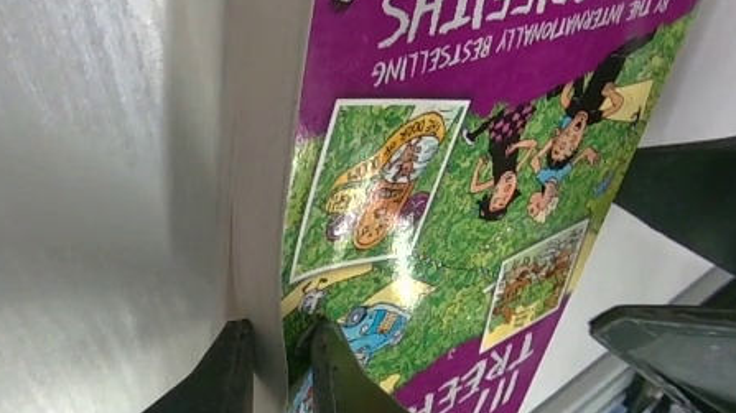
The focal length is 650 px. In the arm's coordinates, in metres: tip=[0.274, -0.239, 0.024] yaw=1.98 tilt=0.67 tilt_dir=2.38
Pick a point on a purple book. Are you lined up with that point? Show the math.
Purple book: pixel (483, 157)
Spot straight below the gripper: (247, 306)
Offset right in the picture ≈ 0.049 m
Offset up in the picture ≈ 0.035 m
Picture right, in the arm's axes = (cos(yaw), sin(yaw)) = (cos(1.98), sin(1.98)) = (-0.398, 0.917)
Picture up, in the arm's axes = (-sin(yaw), cos(yaw)) = (-0.917, -0.398)
Move = offset right * picture right + offset up * picture up = 0.049 * (-0.398, 0.917) + 0.035 * (-0.917, -0.398) = (-0.052, 0.031) m
Goal = tip + move = (0.274, -0.239) + (-0.052, 0.031) = (0.222, -0.208) m
Length of the move = sqrt((-0.052)^2 + 0.031^2) = 0.061 m
Lined up (within 0.02 m)? 0.061 >= 0.02, so no
